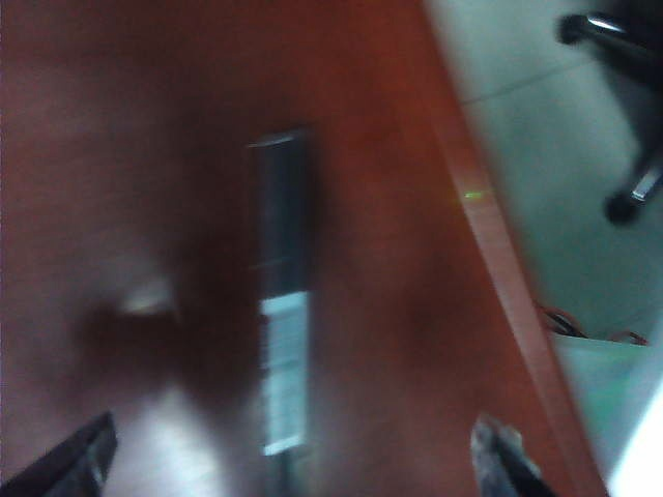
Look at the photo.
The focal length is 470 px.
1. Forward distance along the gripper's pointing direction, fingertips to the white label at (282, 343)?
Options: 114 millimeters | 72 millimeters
72 millimeters
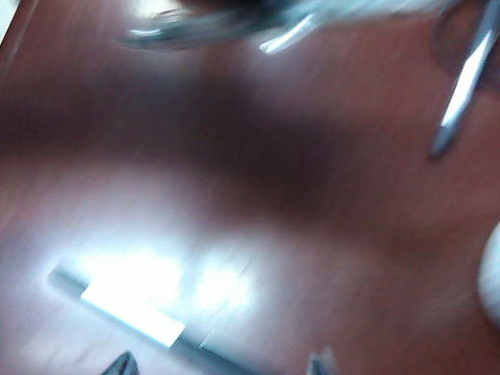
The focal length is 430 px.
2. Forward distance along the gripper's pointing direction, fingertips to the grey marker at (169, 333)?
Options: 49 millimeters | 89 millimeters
89 millimeters
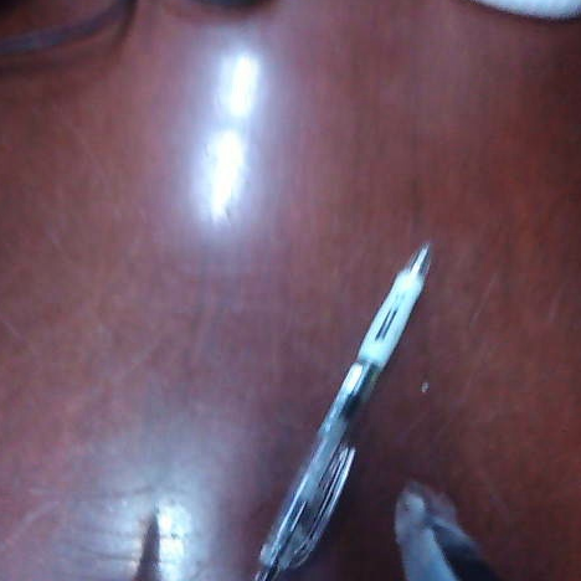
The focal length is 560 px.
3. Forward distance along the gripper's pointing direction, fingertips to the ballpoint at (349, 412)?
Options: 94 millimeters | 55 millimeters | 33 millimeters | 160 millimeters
94 millimeters
